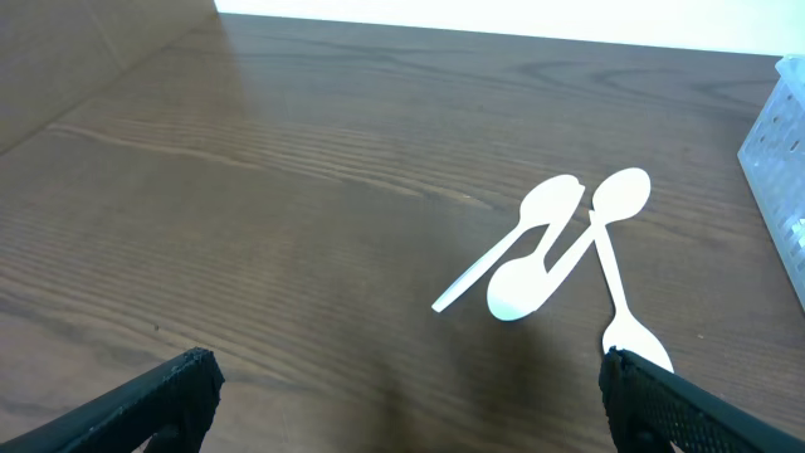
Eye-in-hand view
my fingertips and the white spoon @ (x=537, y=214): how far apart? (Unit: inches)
10.6 inches.
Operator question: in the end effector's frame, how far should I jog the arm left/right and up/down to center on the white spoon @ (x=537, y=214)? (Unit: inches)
Right 4.3 inches, down 2.6 inches.
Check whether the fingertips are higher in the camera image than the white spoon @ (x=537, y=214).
No.
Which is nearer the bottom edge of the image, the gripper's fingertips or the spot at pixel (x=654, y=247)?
The gripper's fingertips.
